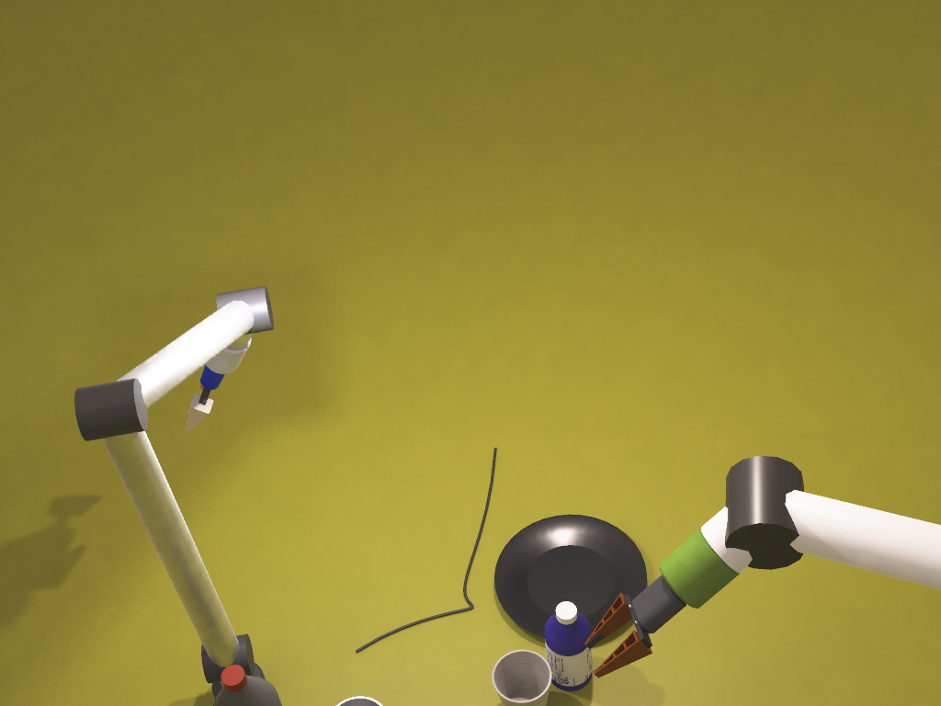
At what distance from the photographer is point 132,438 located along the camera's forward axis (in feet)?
4.919

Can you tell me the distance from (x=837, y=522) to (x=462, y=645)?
732 millimetres

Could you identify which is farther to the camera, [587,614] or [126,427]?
[587,614]

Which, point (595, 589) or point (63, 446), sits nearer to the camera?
point (595, 589)

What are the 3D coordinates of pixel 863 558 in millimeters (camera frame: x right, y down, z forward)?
(440, 230, 1493)

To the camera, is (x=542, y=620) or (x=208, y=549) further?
(x=208, y=549)

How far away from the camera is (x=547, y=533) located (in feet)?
7.090

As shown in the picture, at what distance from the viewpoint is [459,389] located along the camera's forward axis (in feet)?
7.922

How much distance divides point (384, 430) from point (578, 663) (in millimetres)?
620

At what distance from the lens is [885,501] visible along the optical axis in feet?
7.092

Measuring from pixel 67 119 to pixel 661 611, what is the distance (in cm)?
209.9

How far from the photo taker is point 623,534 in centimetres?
213.9

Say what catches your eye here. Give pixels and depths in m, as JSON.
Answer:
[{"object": "cup", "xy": [522, 678], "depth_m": 1.967}]

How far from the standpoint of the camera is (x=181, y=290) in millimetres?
2666

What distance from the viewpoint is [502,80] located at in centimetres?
307.4

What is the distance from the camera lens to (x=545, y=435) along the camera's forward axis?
2322mm

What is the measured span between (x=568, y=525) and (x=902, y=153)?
1.180m

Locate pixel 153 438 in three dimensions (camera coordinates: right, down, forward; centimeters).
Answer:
(-57.0, 15.3, 239.7)
